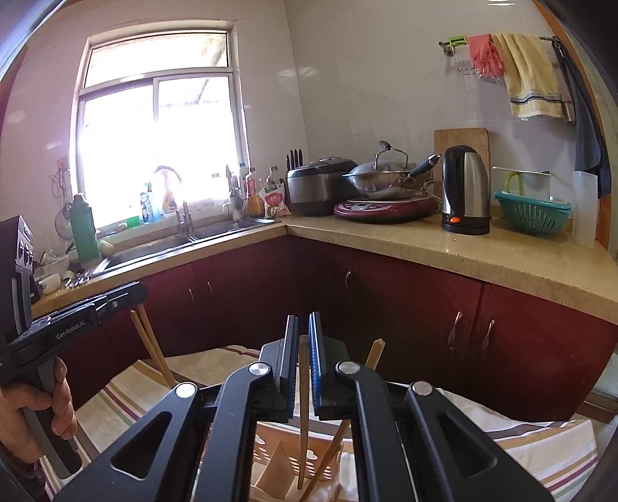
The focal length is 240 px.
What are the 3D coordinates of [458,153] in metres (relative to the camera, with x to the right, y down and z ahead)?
(0.384, -0.273, 0.438)

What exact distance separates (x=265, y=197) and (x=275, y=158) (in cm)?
45.5

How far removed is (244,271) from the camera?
0.846 meters

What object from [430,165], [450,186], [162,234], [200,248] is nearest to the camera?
[450,186]

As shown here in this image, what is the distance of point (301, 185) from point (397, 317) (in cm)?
66.2

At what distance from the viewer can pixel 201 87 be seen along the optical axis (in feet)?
3.724

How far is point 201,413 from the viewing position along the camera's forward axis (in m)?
0.063

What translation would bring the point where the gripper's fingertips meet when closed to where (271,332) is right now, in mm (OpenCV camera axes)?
(-129, 249, 837)

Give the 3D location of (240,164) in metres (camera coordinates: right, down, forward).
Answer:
(-0.384, -0.631, 1.364)

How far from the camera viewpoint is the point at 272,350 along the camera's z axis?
9.8 cm

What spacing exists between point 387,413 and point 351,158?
138.5 cm

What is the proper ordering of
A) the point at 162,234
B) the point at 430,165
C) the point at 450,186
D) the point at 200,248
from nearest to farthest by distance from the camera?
the point at 450,186, the point at 430,165, the point at 200,248, the point at 162,234

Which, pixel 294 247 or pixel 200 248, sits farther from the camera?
pixel 294 247

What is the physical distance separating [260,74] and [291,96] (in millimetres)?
284

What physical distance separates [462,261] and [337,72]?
135.3 cm

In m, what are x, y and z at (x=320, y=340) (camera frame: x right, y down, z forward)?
(0.008, 0.034, 0.101)

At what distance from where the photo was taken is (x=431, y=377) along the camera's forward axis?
500 mm

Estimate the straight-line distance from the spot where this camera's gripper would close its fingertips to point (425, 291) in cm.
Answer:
44.2

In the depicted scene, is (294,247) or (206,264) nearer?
(206,264)

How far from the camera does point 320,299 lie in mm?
868

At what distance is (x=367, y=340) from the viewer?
69.4 cm

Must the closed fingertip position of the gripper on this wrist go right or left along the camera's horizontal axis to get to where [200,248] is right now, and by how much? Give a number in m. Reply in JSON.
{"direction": "left", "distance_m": 0.335}

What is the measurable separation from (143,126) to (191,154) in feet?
1.276

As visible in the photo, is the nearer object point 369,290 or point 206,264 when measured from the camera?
point 369,290

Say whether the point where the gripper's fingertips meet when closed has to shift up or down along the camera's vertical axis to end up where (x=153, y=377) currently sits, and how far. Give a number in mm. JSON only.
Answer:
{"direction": "down", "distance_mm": 218}

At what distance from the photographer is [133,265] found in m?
0.642

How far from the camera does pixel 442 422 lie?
2.05 inches
